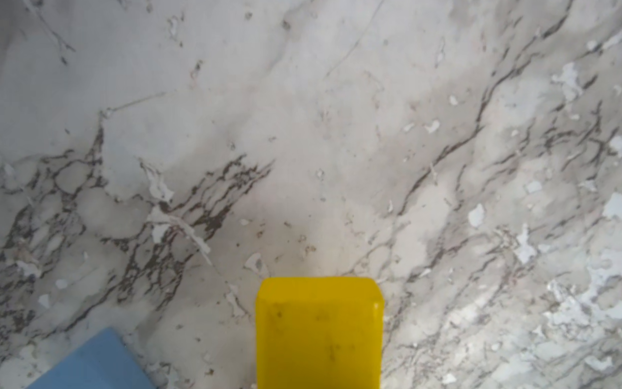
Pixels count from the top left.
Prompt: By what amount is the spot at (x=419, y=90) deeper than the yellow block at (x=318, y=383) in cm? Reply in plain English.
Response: Roughly 3.9 cm farther from the camera.

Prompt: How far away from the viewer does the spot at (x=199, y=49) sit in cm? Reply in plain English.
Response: About 11.3 cm from the camera.

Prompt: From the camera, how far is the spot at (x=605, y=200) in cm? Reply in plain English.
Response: Around 11.3 cm.

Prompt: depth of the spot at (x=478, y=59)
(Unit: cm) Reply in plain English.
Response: It's roughly 11.1 cm from the lens.

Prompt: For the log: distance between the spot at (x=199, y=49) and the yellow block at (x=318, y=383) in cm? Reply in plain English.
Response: 10.0 cm or so.

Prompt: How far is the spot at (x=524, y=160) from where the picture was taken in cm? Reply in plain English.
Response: Around 11.3 cm.

